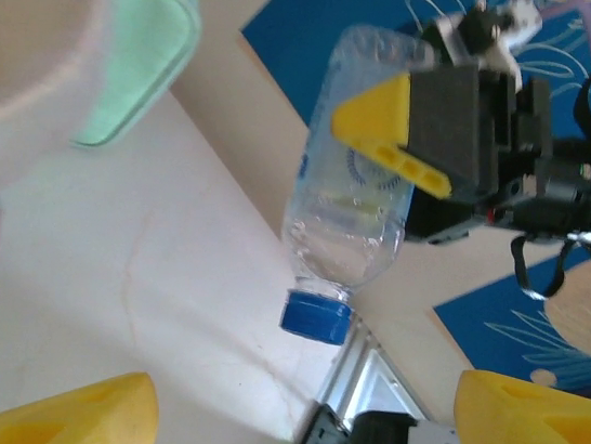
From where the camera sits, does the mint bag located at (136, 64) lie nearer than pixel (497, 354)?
yes
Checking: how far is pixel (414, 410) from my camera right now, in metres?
0.739 metres
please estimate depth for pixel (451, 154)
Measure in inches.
7.2 inches
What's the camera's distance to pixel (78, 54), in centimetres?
13.5 centimetres
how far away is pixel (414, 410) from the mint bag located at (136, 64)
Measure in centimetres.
68.8 centimetres
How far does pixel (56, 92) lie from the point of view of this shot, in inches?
4.8 inches
